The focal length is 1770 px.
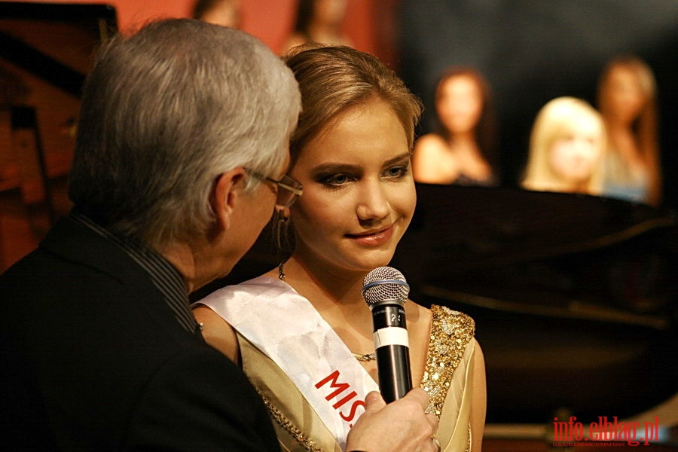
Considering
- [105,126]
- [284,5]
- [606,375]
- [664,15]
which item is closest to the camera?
[105,126]

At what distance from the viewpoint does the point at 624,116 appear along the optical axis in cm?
1359

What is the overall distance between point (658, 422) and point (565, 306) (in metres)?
0.61

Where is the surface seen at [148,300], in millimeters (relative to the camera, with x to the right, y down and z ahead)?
(-261, 103, 2434)

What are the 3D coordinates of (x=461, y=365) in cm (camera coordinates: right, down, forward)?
(26, 30, 379)

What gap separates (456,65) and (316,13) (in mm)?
1968

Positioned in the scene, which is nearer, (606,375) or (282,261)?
(282,261)

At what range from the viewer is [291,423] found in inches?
135

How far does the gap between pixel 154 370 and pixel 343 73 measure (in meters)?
1.34

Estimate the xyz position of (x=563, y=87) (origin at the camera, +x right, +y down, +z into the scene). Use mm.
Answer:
(1758, -1087, 13859)

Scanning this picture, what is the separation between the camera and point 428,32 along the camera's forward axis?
1345cm

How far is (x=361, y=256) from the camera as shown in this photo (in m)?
3.41

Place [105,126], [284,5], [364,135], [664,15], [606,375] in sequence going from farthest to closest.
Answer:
[664,15] > [284,5] > [606,375] > [364,135] > [105,126]

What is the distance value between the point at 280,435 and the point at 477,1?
10.7 meters

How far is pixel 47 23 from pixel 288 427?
1199 millimetres

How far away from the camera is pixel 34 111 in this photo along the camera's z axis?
4.11 metres

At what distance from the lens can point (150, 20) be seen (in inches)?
111

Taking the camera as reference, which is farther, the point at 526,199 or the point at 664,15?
the point at 664,15

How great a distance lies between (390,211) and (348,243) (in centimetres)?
10

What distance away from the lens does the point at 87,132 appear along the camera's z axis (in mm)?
2570

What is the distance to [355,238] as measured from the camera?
3406mm

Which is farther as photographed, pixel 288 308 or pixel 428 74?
pixel 428 74

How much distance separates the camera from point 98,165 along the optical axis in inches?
99.9
